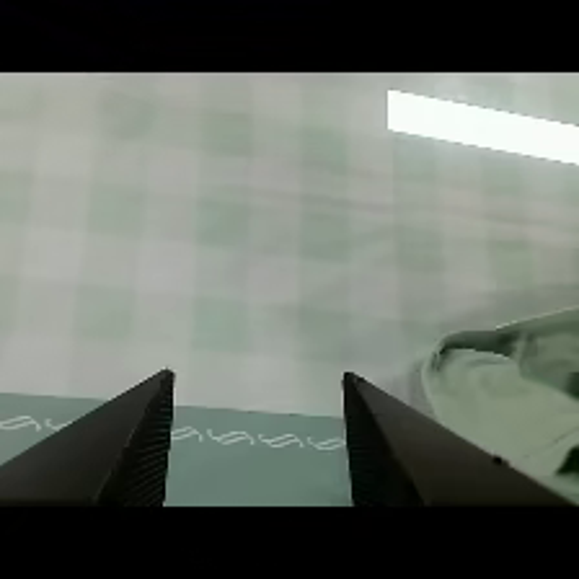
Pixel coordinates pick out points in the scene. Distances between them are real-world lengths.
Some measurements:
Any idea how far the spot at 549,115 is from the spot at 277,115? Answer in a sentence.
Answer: Taking depth into account, the spot at 549,115 and the spot at 277,115 are 0.253 meters apart.
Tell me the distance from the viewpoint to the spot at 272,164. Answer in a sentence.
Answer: The distance between the camera and the spot at 272,164 comes out to 0.486 meters.
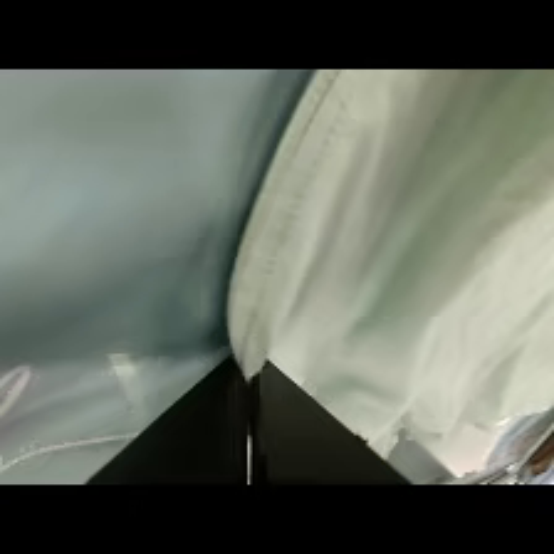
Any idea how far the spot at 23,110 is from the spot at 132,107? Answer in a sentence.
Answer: Taking depth into account, the spot at 23,110 and the spot at 132,107 are 0.019 meters apart.
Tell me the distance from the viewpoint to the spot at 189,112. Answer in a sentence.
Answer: The distance between the camera and the spot at 189,112 comes out to 0.114 meters.
